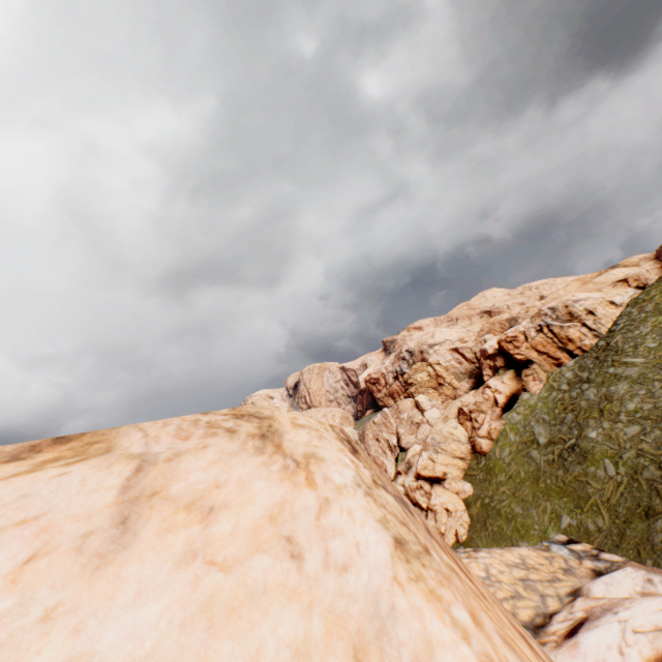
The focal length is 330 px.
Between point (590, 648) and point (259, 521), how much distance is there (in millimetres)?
5098

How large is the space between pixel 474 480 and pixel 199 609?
3482 centimetres

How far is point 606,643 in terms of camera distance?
14.6 feet

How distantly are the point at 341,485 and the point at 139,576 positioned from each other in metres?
2.15

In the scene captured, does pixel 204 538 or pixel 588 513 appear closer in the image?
pixel 204 538

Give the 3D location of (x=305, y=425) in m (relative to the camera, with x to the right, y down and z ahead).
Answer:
(-0.38, 1.42, 4.97)

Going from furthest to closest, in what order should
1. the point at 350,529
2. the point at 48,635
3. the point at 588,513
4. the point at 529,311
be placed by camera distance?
the point at 529,311 → the point at 588,513 → the point at 350,529 → the point at 48,635

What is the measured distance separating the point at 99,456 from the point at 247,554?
1983 mm

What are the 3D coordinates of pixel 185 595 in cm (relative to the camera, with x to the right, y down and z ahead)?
(-109, 199, 249)

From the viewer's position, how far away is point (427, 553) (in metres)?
3.51

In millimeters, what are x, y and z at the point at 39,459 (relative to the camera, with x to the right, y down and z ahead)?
(-2979, 1318, 3387)

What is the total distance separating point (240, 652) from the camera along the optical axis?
7.37 ft

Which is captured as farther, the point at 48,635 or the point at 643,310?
the point at 643,310

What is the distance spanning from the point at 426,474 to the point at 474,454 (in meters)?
5.32

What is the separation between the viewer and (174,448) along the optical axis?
12.8 feet

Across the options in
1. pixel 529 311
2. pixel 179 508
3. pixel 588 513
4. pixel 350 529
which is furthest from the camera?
pixel 529 311

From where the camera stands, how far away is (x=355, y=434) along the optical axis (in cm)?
4709

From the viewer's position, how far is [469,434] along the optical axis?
3675 centimetres

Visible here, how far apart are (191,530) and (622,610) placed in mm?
6198

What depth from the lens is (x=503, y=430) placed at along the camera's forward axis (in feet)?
107

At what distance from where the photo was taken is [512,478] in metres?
28.0

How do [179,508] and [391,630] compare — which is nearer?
[391,630]

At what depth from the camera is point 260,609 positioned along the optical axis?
2.51m
